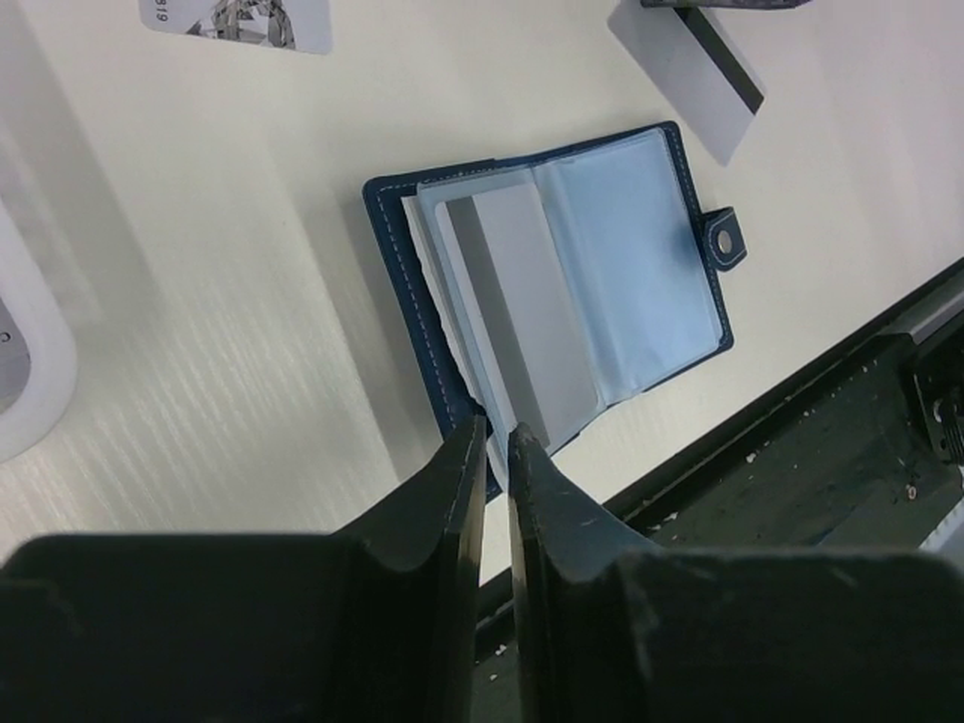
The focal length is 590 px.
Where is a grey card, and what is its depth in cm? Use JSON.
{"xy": [268, 23], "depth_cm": 18.0}
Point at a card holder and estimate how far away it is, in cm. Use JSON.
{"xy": [577, 255], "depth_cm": 22.0}
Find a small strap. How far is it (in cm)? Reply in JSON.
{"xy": [725, 244], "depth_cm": 25.3}
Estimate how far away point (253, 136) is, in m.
0.18
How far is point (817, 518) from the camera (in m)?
0.30
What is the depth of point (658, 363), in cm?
24.0
